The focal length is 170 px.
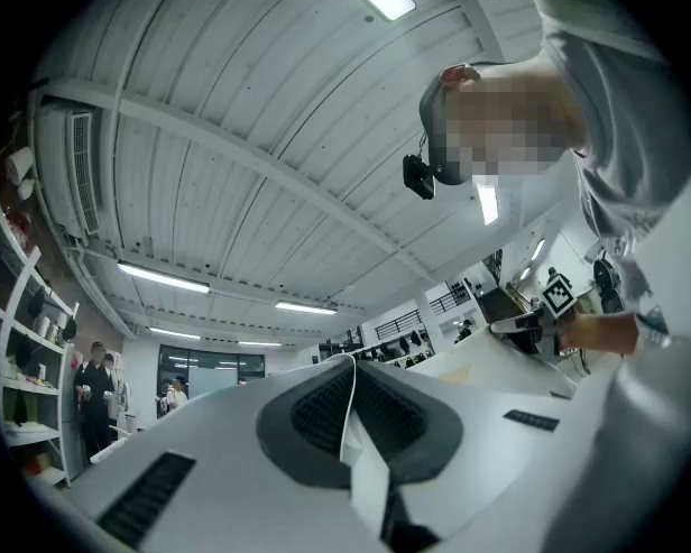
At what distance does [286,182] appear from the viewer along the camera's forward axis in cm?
120.0

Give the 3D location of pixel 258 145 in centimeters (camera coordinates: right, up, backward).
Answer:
(-69.2, 103.9, -106.6)

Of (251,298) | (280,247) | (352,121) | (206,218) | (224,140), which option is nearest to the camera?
(224,140)

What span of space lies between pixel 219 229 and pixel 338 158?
57.04 inches

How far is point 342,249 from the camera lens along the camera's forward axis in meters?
2.324

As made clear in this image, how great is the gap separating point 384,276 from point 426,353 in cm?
162.1

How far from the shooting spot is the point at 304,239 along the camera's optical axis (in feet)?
6.655

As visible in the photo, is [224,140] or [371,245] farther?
[371,245]

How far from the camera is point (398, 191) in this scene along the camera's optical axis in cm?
167.8

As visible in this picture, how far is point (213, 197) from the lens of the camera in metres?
1.304

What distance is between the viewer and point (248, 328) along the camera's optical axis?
3.847m

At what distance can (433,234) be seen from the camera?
2.390 metres

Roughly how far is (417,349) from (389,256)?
5.802 ft

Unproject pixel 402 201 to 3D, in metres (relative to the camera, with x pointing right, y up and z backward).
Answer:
(0.646, 0.869, -1.798)

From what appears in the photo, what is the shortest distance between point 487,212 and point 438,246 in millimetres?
1178

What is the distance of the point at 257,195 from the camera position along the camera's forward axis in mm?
1429

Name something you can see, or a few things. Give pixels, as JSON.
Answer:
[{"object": "tablecloth", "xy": [350, 411]}]

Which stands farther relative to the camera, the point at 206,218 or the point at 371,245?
the point at 371,245
